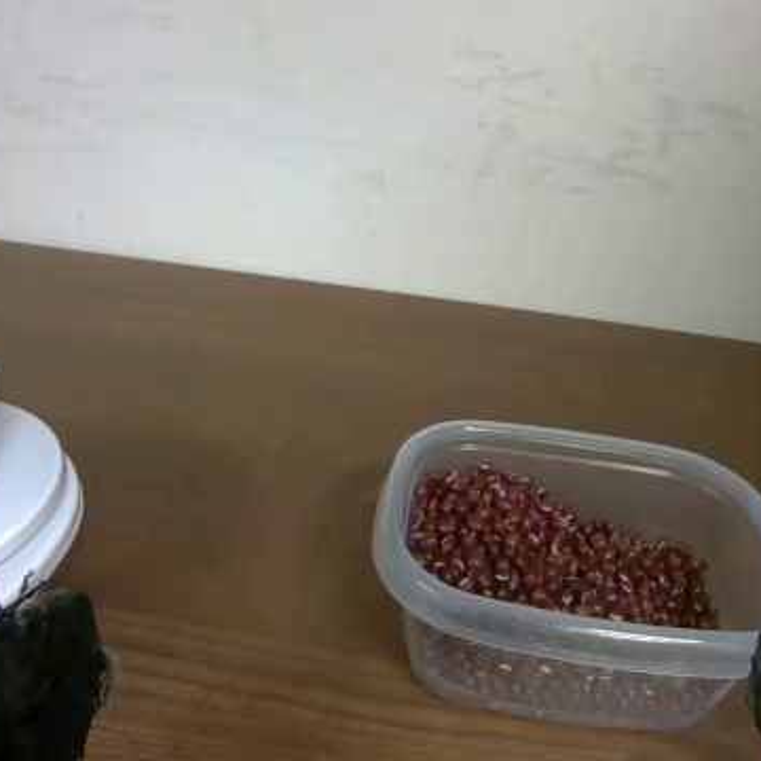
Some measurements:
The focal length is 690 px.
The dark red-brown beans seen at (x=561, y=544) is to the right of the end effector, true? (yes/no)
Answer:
Yes
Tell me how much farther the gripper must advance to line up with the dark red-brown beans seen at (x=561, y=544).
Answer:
15.3cm
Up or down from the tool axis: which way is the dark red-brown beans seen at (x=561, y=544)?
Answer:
Down
